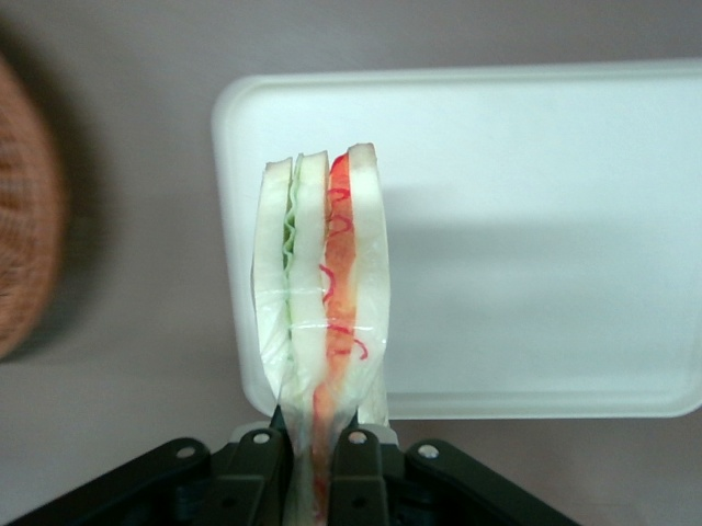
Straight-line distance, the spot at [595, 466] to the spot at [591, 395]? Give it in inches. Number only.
2.9
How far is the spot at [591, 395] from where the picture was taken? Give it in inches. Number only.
13.7
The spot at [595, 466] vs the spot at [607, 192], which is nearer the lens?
spot at [607, 192]
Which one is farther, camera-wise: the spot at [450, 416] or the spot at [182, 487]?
spot at [450, 416]
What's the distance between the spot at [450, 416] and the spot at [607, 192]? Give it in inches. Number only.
8.4
